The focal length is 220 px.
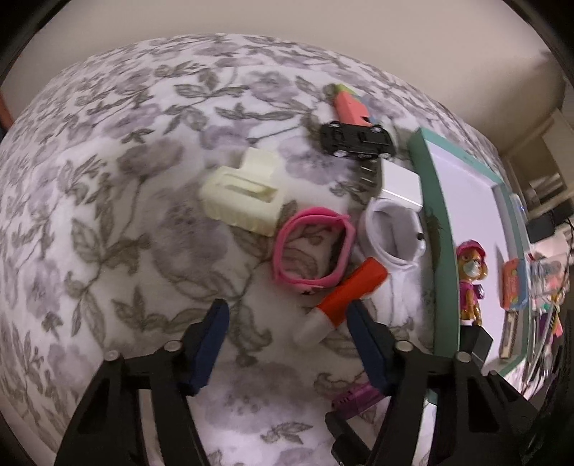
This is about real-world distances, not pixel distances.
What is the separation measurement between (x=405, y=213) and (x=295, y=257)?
9.4 centimetres

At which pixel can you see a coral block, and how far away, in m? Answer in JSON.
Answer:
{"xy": [349, 107], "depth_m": 0.193}

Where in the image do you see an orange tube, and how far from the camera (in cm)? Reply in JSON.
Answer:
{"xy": [344, 297], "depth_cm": 12.9}

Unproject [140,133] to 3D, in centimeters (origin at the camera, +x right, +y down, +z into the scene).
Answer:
(-14.4, -11.2, 16.3)

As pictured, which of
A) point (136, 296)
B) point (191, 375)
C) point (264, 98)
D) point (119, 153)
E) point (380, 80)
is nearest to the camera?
point (191, 375)

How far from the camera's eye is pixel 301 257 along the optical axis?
155 mm

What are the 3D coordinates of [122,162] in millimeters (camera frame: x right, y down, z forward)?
(-149, -76, 150)

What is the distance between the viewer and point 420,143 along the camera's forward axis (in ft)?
0.630

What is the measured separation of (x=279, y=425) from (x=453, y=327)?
0.500 ft

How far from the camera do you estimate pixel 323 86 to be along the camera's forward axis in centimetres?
22.7

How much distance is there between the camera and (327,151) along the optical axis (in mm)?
174

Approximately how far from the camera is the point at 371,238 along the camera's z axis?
0.150 m

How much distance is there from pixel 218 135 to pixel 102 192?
11.8 centimetres

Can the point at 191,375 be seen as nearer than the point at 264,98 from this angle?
Yes

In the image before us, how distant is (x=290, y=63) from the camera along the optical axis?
0.778 feet

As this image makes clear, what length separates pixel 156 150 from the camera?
0.160 meters

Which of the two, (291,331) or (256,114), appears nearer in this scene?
(291,331)

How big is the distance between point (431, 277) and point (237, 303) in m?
0.169

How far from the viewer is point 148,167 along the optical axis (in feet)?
0.505
